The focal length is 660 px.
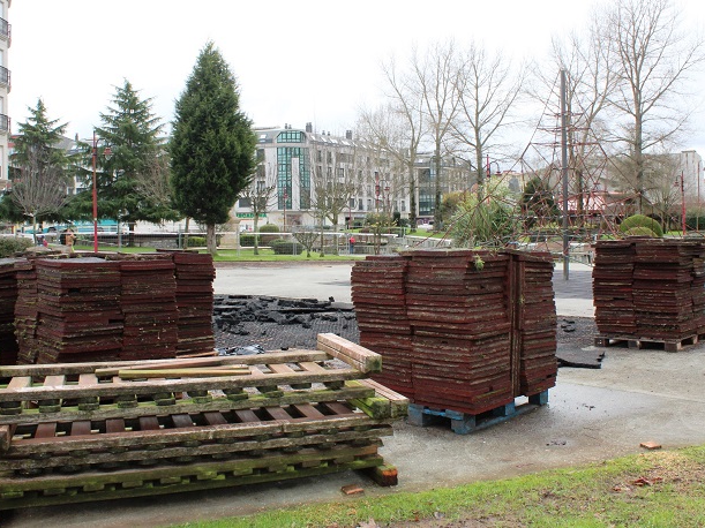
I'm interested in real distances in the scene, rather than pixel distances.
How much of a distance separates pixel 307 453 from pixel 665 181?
197ft

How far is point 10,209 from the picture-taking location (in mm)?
53412

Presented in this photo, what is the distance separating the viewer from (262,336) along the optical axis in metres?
12.0

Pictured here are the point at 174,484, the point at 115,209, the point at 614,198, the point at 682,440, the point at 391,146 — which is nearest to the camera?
the point at 174,484

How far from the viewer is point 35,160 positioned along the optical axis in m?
53.9

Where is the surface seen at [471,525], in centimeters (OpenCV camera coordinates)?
(74, 162, 409)

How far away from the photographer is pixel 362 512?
425cm

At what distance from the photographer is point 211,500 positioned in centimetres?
448

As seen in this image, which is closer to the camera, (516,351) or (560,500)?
(560,500)

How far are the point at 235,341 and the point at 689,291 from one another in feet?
25.1

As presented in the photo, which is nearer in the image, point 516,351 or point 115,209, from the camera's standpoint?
point 516,351

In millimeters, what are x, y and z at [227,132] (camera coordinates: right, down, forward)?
(-7818, -8281, 40975)

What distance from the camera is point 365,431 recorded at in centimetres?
482

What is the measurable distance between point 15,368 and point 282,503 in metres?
2.28

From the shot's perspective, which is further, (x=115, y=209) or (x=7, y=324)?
(x=115, y=209)

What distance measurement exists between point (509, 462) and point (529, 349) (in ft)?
5.42

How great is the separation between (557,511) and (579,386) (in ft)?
13.4

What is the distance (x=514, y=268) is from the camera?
663 cm

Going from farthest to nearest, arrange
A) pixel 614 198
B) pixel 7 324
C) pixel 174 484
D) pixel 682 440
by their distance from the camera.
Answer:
pixel 614 198, pixel 7 324, pixel 682 440, pixel 174 484

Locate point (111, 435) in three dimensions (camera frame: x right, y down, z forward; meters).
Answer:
(-1.56, 1.11, 4.22)

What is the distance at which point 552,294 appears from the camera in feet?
23.6

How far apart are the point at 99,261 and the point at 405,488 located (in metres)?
3.93

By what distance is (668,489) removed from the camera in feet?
15.1
